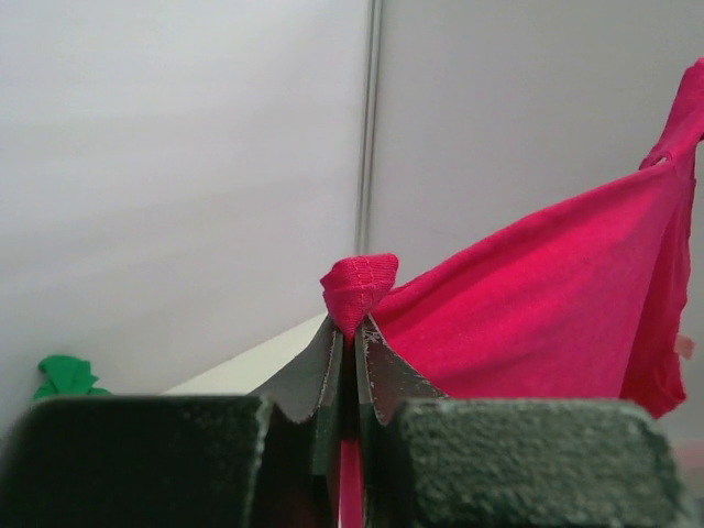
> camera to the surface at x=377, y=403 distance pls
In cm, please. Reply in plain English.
The surface at x=377, y=403 lies at roughly 7.2 centimeters from the camera.
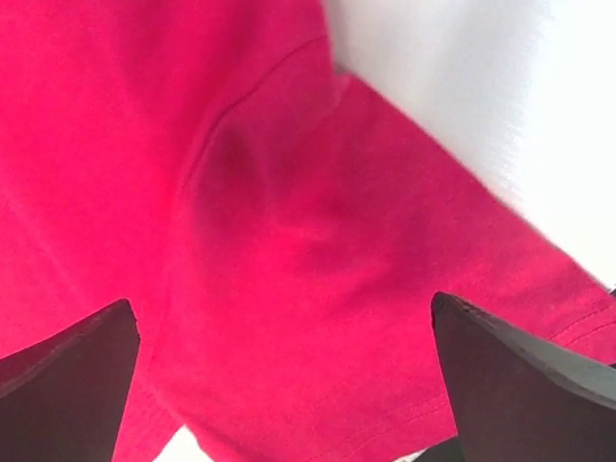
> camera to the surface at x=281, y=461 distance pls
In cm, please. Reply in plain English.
The surface at x=281, y=461 lies at roughly 26.3 centimeters from the camera.
